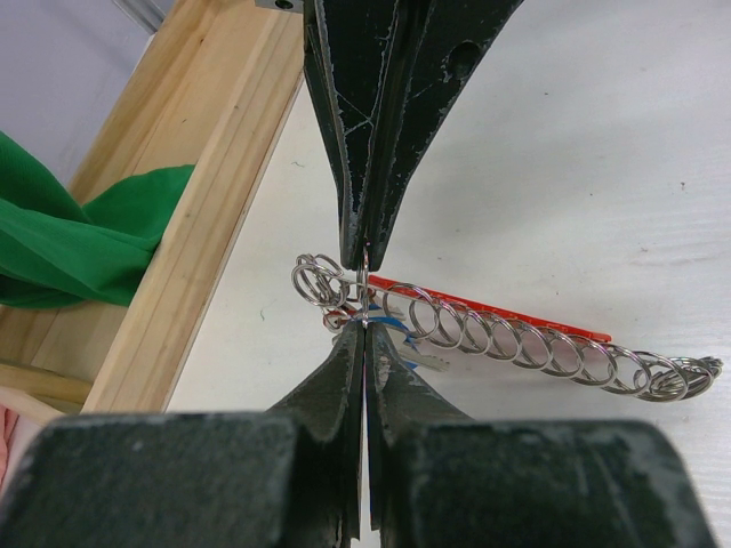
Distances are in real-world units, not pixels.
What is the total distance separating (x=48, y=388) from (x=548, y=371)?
1.194 ft

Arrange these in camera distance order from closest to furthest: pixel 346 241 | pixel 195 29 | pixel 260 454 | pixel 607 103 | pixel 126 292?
1. pixel 260 454
2. pixel 346 241
3. pixel 607 103
4. pixel 126 292
5. pixel 195 29

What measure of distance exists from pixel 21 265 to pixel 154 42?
0.349 meters

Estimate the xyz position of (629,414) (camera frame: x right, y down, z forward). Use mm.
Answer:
(111, 61, 190)

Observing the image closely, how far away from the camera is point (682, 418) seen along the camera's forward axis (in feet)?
0.593

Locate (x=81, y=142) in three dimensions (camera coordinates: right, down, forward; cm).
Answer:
(-41.2, -18.6, 62.5)

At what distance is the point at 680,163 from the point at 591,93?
0.073m

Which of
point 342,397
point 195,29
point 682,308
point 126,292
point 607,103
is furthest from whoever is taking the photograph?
point 195,29

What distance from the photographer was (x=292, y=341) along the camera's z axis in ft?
0.974

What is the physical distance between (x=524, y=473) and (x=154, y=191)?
461mm

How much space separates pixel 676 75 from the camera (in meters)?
0.247

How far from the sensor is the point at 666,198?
8.72 inches

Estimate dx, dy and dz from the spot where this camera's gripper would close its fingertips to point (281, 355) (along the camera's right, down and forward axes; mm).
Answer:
(-58, 36, 147)

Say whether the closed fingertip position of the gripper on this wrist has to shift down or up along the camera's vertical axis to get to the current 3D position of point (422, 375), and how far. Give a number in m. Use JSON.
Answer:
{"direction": "down", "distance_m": 0.036}

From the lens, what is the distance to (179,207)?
1.102 feet

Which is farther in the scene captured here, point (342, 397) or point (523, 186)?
point (523, 186)

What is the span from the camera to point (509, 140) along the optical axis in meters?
0.282

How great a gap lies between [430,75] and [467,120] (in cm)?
21.2

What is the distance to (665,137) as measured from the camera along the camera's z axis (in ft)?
0.770

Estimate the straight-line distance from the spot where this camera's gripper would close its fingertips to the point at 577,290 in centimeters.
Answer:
12.9

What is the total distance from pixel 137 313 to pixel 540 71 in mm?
318

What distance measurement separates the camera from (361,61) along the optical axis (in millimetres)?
104

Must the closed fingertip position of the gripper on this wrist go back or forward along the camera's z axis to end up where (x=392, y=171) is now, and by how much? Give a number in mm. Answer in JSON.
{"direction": "back", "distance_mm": 22}

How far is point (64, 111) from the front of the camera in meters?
0.610

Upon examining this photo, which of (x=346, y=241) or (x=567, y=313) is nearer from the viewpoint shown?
(x=346, y=241)

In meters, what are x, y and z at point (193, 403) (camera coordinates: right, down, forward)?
(-0.128, 0.093, 0.316)

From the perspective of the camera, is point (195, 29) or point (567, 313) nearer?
point (567, 313)
